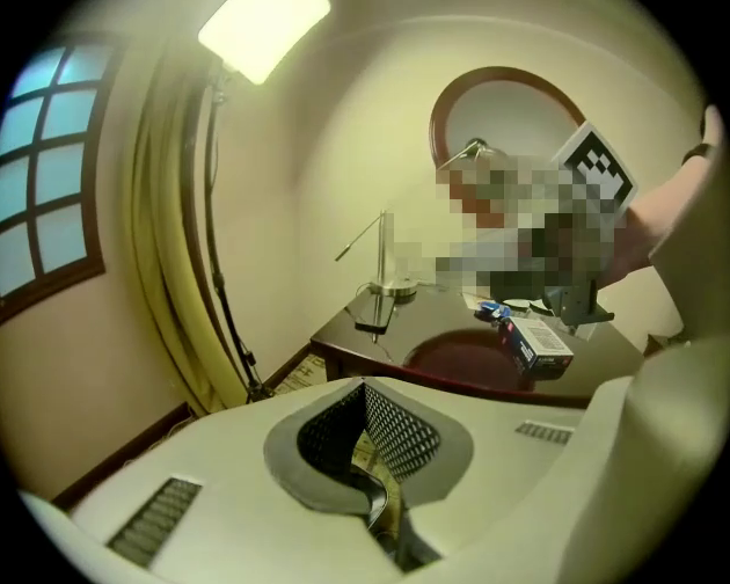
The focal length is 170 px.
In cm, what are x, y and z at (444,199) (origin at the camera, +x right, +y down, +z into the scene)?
(33.3, -38.4, 64.5)

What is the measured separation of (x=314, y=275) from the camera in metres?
1.04

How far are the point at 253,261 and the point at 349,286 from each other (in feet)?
1.71

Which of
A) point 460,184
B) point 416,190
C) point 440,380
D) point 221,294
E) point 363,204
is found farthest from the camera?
point 363,204

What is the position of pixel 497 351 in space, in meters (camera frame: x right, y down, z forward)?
(0.308, 0.140, 0.341)

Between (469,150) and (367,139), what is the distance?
0.48m

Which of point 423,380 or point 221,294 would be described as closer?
point 423,380

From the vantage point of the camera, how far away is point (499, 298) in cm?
59.4

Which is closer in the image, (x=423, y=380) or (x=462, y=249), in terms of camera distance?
(x=423, y=380)

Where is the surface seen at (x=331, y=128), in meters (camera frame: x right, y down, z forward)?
(-0.169, -0.849, 0.693)

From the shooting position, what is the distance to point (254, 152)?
60.7 cm

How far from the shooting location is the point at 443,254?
0.72 meters

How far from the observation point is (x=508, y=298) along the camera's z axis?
0.58 meters

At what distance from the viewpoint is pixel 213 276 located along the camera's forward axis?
0.39 metres

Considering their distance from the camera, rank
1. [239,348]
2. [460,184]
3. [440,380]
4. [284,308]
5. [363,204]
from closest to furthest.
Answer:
[440,380] < [239,348] < [460,184] < [363,204] < [284,308]

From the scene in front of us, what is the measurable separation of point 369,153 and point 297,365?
1.37 meters

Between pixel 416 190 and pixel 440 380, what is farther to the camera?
pixel 416 190

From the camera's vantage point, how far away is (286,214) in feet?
2.93

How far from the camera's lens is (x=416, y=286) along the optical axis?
0.69m

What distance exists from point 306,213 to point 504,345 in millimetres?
1056

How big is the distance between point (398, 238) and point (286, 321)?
32.93 inches

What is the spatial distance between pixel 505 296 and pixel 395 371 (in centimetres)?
58.5

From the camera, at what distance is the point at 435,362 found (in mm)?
326
